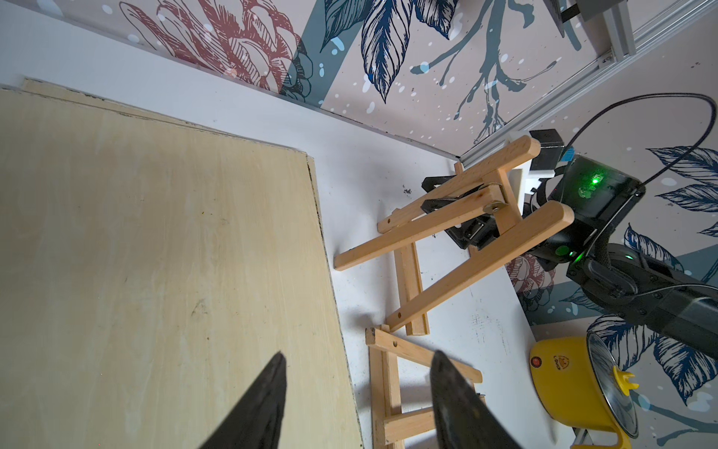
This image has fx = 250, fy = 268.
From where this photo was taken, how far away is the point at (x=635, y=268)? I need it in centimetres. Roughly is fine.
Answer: It's about 27cm away.
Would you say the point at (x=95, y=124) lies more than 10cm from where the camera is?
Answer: yes
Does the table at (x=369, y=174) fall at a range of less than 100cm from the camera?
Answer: yes
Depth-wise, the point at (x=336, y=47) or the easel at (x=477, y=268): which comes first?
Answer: The easel at (x=477, y=268) is closer.
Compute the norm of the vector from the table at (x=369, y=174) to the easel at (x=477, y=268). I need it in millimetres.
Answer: The distance is about 300mm.
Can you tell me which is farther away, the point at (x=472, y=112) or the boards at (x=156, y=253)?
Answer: The point at (x=472, y=112).
